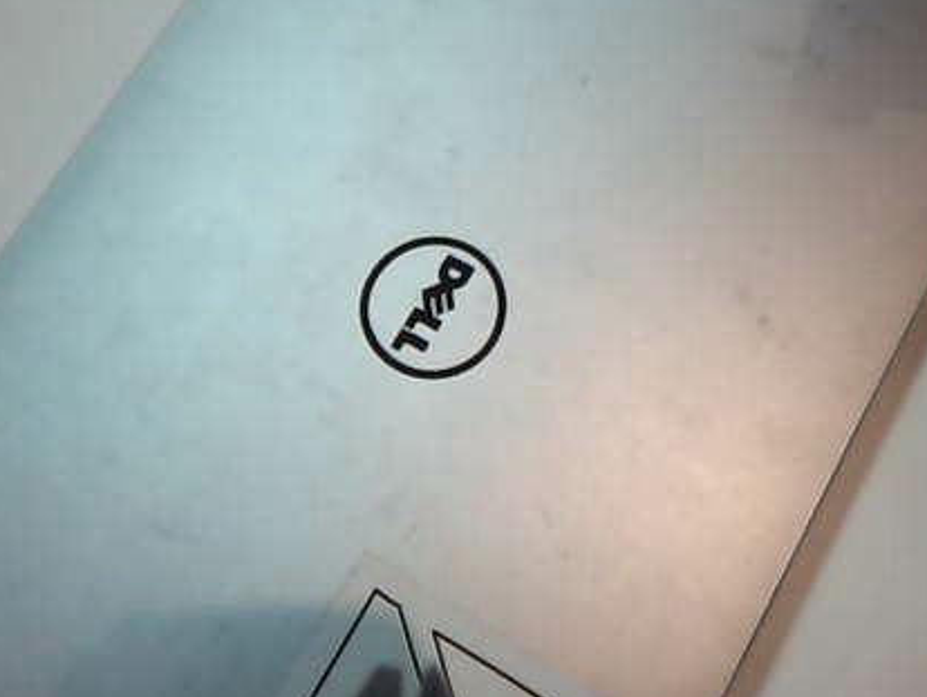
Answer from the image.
Input: How much distance separates the camera from the silver laptop, in cm? Leave out the unit.
Output: 28.0
Input: open gripper how much for the round dark logo, in cm? Leave out the unit.
Output: 3.9
Input: Find the depth of the round dark logo. Give it in cm. Leave out the unit.
Output: 27.7
Input: What is the direct line distance between the round dark logo at [431, 301] and the silver laptop at [491, 252], in cm? Leave out the unit.
Output: 2.2
